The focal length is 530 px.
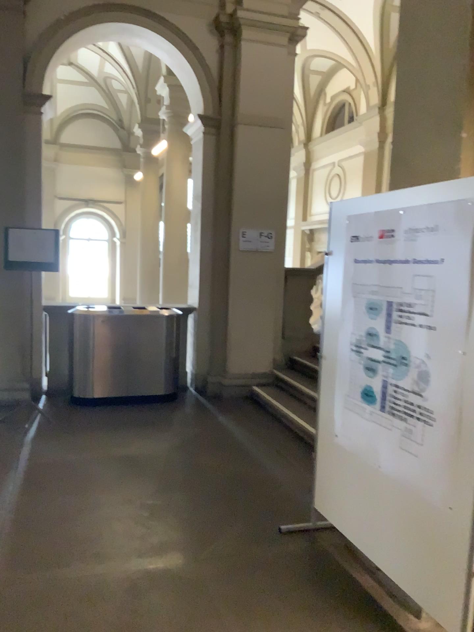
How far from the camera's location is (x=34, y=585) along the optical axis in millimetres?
2531

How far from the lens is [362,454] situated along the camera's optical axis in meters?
2.69

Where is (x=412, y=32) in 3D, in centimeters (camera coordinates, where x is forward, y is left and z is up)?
(262, -86, 140)

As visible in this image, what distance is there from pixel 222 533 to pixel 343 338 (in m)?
1.33

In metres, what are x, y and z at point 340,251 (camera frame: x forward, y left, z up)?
(2.85, -0.55, 0.34)

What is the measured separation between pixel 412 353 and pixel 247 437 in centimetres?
267

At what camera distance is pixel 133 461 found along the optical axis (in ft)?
13.3

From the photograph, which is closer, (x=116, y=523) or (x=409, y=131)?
(x=409, y=131)

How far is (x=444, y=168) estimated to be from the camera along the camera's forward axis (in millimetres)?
2365

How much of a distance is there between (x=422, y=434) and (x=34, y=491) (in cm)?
256

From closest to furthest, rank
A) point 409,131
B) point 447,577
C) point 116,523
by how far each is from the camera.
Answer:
1. point 447,577
2. point 409,131
3. point 116,523

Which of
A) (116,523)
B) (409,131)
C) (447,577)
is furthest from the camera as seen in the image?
(116,523)

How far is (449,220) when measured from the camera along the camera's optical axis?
210 cm

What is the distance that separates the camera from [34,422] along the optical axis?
4.80m

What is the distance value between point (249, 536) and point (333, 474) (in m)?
0.60

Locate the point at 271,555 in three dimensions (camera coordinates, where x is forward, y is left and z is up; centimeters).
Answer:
(285, -18, -130)

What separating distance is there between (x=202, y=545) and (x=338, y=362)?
4.12ft

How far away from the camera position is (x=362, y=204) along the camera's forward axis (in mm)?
2678

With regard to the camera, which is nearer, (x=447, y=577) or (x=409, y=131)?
(x=447, y=577)

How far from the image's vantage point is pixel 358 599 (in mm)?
2514

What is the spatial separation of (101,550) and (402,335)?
1939 mm

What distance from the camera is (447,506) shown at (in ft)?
6.91
